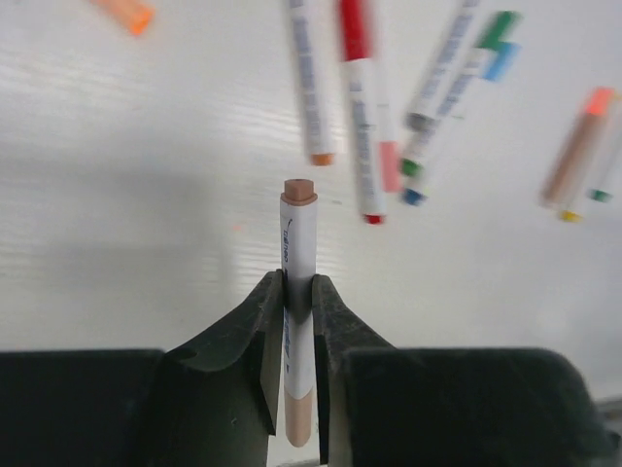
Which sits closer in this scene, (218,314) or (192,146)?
(192,146)

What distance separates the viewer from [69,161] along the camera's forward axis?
0.161 meters

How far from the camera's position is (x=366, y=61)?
201 mm

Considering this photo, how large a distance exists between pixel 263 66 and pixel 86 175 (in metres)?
0.097

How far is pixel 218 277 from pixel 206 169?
5.7cm

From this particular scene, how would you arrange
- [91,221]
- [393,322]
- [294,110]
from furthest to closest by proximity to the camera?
[393,322] > [294,110] > [91,221]

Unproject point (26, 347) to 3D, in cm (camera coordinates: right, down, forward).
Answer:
(-13.0, 4.9, 17.0)

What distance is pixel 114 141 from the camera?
0.547ft

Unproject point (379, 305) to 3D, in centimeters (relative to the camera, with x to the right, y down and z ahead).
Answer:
(4.4, 4.5, 25.7)

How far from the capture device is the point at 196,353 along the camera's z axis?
72mm

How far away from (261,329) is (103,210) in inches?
4.77

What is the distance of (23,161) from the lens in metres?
0.154

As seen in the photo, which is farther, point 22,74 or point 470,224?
point 470,224

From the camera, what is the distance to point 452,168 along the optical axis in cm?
25.6

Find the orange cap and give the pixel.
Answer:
(126, 12)

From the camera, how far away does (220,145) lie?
0.187m

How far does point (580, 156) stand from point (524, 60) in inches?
4.02

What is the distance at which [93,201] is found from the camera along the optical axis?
6.64 inches
